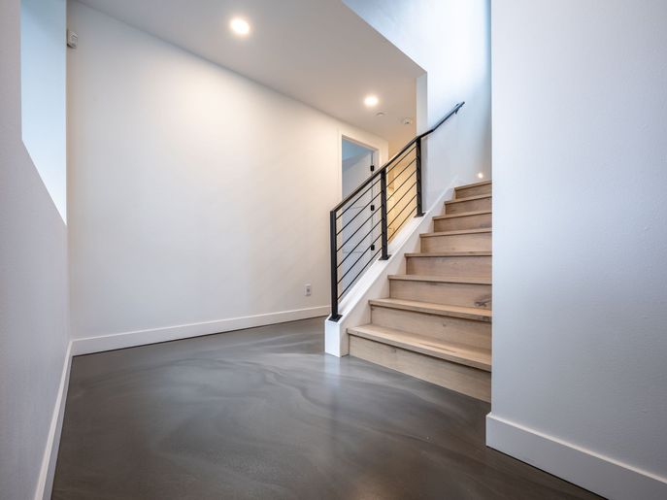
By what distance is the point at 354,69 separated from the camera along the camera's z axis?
2826 mm

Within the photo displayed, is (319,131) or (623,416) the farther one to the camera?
(319,131)

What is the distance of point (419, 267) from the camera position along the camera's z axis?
90.2 inches

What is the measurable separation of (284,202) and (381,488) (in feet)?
8.90

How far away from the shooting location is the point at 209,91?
266cm

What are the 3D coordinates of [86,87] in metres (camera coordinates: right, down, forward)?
(-1.71, -1.13, 2.08)

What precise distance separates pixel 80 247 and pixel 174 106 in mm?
1307

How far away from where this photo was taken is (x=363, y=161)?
183 inches

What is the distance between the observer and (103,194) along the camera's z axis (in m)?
2.15

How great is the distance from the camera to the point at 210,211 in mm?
2660

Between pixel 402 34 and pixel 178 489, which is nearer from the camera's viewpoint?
pixel 178 489

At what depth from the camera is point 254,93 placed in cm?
298

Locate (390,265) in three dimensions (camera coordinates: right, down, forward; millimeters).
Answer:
(438, 119, 2278)

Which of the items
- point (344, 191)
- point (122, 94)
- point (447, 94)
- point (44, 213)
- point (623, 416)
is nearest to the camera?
point (623, 416)

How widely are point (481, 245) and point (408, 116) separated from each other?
7.79 feet

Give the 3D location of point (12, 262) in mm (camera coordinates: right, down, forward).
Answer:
(-622, 24, 579)

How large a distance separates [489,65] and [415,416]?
4.58 meters

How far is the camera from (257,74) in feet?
9.37

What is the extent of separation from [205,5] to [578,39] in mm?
2259

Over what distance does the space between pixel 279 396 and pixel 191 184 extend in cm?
193

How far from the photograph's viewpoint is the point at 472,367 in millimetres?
1420

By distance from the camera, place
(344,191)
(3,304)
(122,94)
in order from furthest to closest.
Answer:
(344,191), (122,94), (3,304)

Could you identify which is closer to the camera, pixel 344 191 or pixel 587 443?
pixel 587 443
